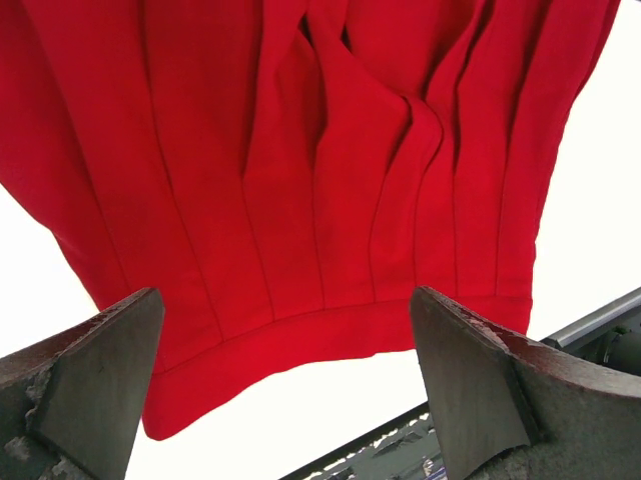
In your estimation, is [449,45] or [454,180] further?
[454,180]

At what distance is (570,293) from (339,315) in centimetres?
27.8

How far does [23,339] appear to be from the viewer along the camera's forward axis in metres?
0.227

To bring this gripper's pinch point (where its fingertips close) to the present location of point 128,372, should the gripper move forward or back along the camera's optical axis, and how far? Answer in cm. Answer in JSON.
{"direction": "back", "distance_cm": 3.6}

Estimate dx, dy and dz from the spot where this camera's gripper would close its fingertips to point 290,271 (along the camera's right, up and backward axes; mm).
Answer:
(-8, -2, -137)

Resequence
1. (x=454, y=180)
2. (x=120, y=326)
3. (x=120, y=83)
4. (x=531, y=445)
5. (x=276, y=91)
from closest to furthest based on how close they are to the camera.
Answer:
(x=531, y=445)
(x=120, y=326)
(x=120, y=83)
(x=276, y=91)
(x=454, y=180)

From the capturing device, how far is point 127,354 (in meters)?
0.112

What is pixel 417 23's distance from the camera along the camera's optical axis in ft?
0.901

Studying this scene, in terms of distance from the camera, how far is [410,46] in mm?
281

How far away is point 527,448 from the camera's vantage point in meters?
0.078

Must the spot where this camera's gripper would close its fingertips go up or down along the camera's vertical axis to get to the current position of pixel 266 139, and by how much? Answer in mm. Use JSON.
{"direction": "up", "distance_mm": 80}

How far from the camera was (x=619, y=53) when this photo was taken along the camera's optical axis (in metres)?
0.445

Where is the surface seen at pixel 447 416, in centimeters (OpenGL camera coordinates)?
(3.3, -4.7, -11.6)

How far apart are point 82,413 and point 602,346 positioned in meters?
0.520

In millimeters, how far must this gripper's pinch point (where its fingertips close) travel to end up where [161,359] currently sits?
126

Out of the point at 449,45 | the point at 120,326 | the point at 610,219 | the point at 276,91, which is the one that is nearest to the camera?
the point at 120,326

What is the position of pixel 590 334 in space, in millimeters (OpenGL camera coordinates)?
(279, -98, -465)

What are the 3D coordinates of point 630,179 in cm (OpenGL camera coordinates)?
(32.7, 6.4, -47.7)

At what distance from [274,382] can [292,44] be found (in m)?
0.221

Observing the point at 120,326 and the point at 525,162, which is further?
the point at 525,162

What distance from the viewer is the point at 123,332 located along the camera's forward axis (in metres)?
0.109

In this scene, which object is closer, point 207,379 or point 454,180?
point 207,379

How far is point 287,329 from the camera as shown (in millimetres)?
287

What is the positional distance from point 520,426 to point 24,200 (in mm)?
235

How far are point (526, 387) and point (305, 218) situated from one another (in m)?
0.219

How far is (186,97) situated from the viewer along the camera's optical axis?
0.236m

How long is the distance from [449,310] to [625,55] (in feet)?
1.555
